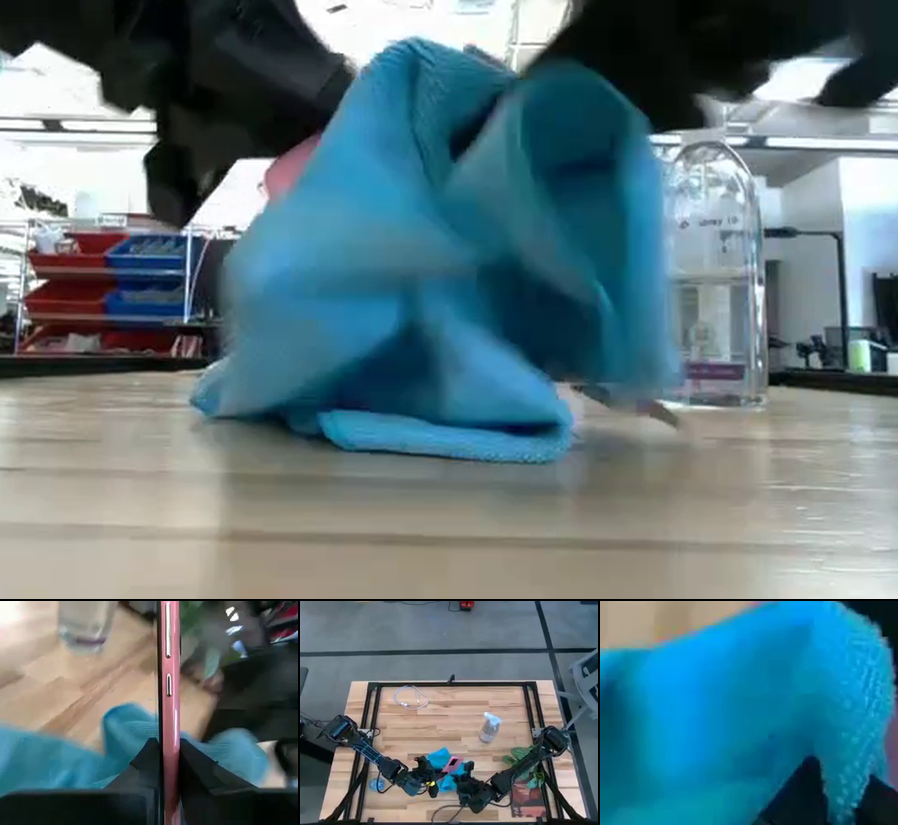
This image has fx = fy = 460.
Which is further into the scene, the surface at (x=678, y=633) or the surface at (x=897, y=611)?
=> The surface at (x=678, y=633).
Which is further into the scene, the surface at (x=887, y=792) or the surface at (x=626, y=643)?
=> The surface at (x=626, y=643).
Determine whether the surface at (x=860, y=731) is located at a distance greater than 8.6in from the camera. Answer yes or no.
=> No.
Tell me the distance between the camera and the surface at (x=868, y=730). Use inches.
=> 3.7in.
Find the distance between the surface at (x=809, y=815) and the camera. Use inches.
=> 2.9in.
